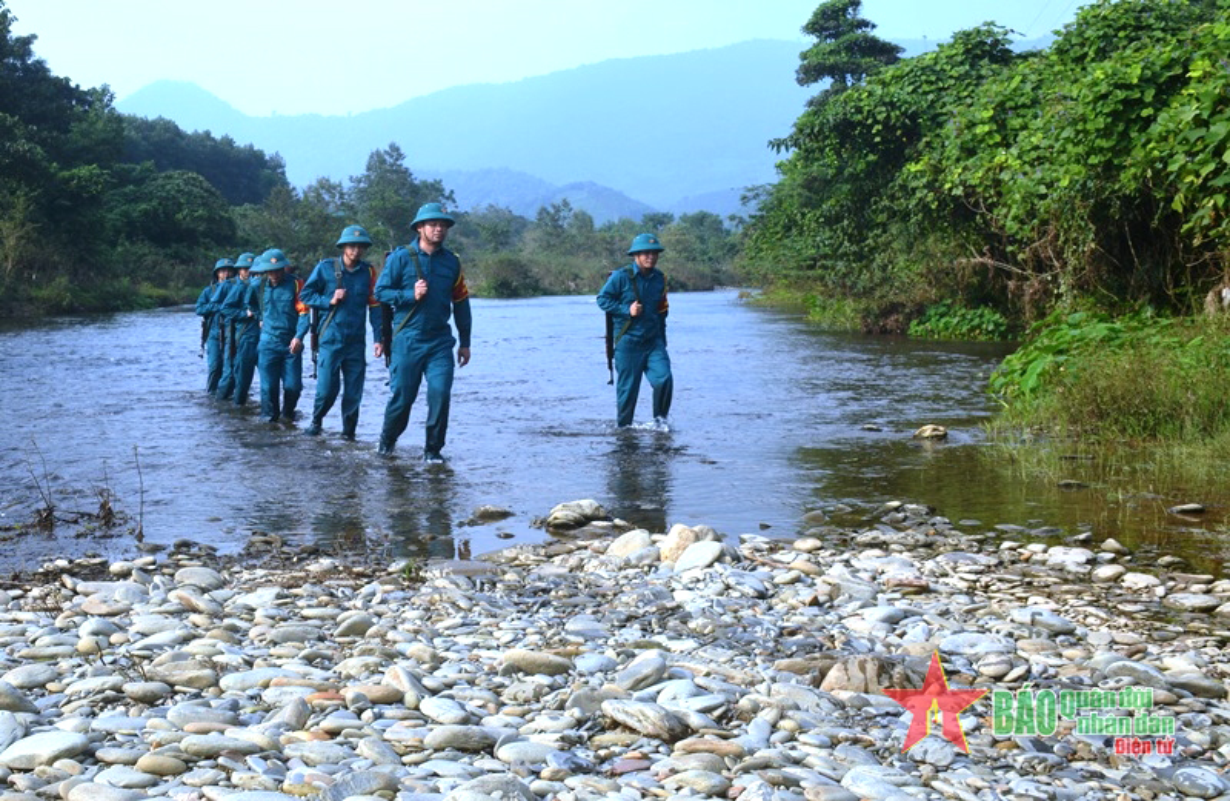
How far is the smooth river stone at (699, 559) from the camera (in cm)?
667.2
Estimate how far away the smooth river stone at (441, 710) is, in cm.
440.6
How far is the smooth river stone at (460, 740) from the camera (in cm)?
413.3
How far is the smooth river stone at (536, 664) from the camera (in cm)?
488.3
